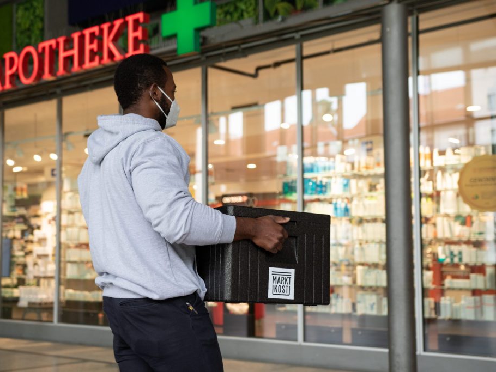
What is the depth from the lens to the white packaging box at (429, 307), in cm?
730.1
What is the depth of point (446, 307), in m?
7.359
